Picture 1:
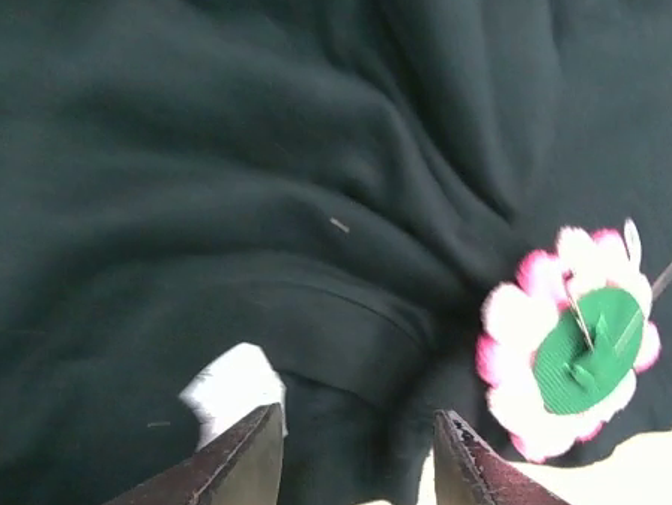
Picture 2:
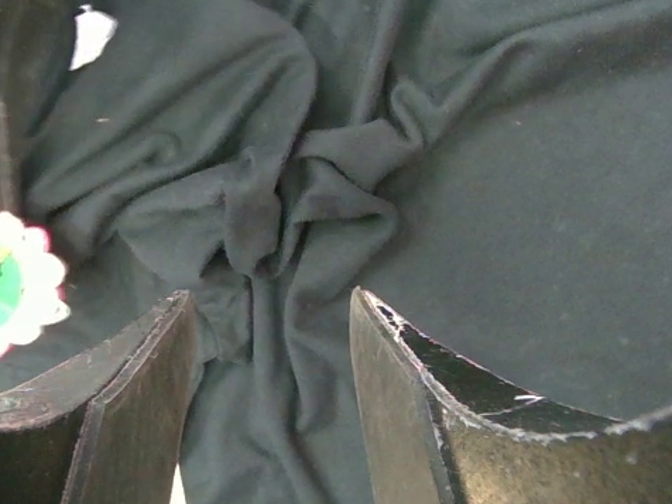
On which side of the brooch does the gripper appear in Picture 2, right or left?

right

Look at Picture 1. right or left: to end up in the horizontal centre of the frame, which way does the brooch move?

left

